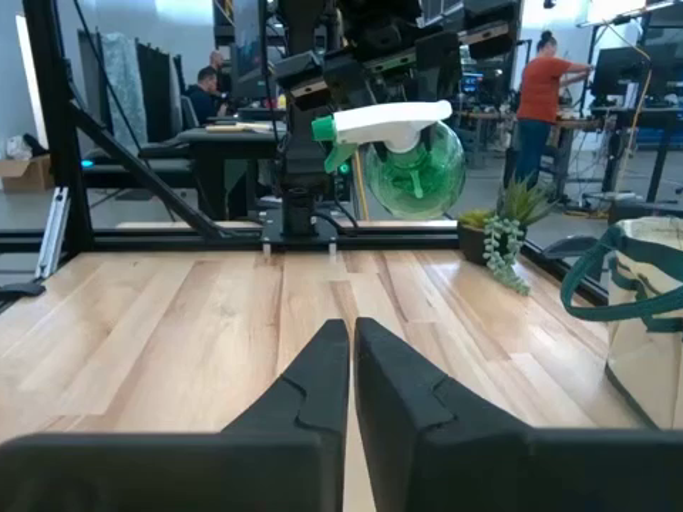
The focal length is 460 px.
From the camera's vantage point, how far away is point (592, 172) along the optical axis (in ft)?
16.893

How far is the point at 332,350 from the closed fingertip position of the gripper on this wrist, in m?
0.026

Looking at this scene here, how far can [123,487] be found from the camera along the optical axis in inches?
1.34

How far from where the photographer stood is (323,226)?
2.617 ft

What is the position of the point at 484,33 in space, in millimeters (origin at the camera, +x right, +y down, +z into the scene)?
(104, -163, 345)

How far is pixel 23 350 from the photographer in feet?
1.451

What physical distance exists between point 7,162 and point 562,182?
6.286 meters

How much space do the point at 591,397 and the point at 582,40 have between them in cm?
544.4

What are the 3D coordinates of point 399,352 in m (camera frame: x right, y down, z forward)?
(0.010, 0.018, 0.086)

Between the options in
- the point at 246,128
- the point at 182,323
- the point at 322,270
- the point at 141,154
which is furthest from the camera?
the point at 141,154

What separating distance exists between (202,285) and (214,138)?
0.655m

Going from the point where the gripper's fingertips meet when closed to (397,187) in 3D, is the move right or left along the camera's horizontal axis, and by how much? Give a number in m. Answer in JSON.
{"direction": "right", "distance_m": 0.043}

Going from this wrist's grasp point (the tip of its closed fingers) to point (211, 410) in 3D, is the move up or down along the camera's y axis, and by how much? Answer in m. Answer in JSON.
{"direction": "down", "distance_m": 0.108}

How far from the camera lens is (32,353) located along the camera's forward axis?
0.440m

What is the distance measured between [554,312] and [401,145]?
346mm

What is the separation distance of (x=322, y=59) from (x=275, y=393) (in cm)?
34.4

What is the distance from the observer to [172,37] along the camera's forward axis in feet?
16.910

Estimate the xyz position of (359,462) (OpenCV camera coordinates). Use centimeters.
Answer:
(1.2, 14.7, 32.7)

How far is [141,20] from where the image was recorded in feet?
16.702

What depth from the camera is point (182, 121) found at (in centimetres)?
559.7

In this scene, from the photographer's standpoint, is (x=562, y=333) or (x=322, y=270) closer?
(x=562, y=333)

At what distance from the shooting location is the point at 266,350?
0.464 meters

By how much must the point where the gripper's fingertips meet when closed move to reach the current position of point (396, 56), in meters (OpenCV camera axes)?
(0.039, -0.174, 0.250)

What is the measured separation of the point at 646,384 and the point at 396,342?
0.355 meters

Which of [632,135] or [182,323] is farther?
[632,135]

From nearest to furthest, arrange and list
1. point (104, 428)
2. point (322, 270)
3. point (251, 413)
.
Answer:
point (251, 413), point (104, 428), point (322, 270)

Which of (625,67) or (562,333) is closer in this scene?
(562,333)
